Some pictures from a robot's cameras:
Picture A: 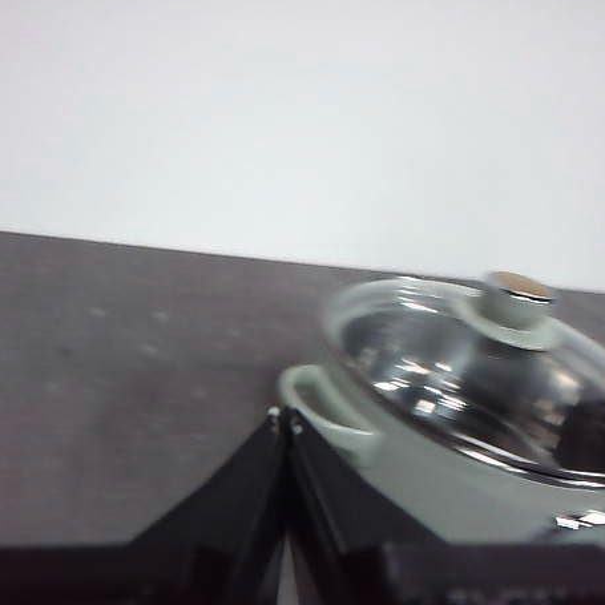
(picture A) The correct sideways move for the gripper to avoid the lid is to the left.
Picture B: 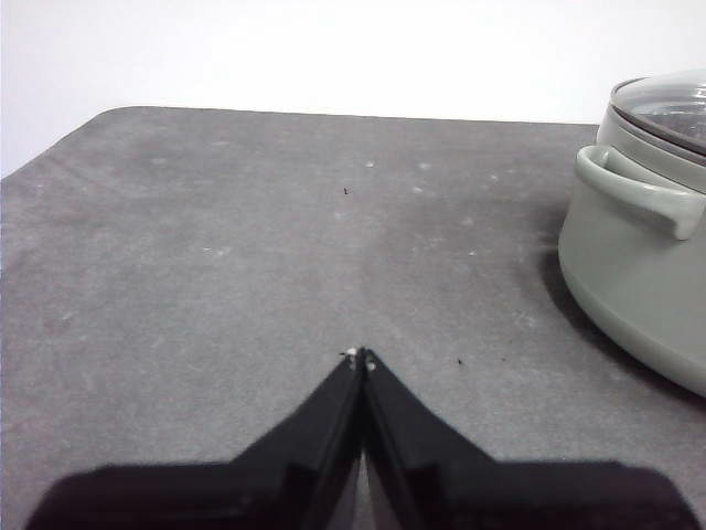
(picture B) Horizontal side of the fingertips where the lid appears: right
